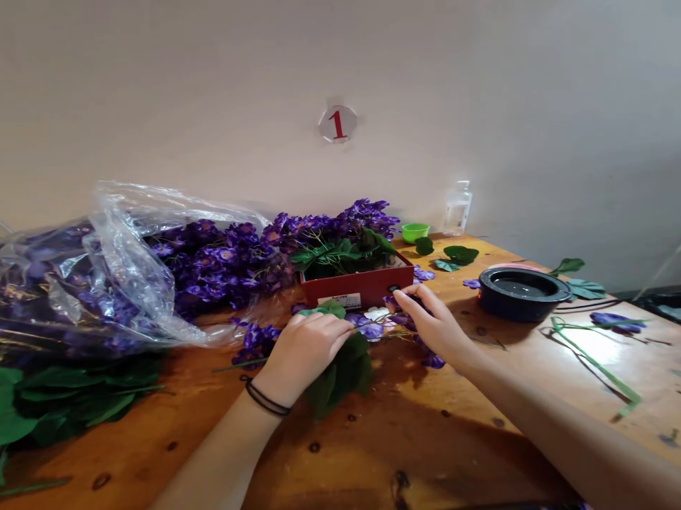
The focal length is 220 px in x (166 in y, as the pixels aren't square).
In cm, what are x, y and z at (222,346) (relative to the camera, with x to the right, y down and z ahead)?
(-20.9, 21.5, 37.5)

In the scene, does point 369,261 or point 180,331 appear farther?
point 369,261

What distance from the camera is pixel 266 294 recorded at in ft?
1.62

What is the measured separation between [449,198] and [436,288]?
41.8 cm

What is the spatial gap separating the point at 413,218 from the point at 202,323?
0.74 m

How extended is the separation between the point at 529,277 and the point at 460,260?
0.639 feet

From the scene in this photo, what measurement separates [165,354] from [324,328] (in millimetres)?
325

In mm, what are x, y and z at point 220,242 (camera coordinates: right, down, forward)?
(-324, -45, 574)

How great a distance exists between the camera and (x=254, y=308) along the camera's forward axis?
46.3 cm

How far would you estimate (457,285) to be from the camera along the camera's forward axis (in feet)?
1.69

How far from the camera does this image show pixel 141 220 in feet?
1.49

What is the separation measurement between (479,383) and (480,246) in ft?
1.90

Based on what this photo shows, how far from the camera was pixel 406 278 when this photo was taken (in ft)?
1.38

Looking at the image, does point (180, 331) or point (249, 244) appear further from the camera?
point (249, 244)

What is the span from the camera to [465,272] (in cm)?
56.1

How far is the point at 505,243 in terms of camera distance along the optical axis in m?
0.91

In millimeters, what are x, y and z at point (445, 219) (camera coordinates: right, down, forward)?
(338, -154, 762)

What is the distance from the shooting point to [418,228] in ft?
2.36

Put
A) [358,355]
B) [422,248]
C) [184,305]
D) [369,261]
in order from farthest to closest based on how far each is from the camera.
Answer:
1. [422,248]
2. [369,261]
3. [184,305]
4. [358,355]

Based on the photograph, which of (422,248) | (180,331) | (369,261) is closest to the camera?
(180,331)

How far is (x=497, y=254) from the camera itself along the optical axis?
63.8 centimetres

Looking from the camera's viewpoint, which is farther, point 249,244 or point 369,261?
point 249,244

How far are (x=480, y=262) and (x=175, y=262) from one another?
0.77 m
